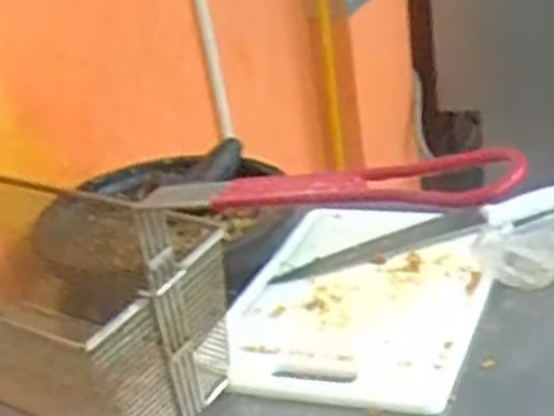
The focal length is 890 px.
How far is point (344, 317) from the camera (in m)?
0.891
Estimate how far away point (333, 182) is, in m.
0.507
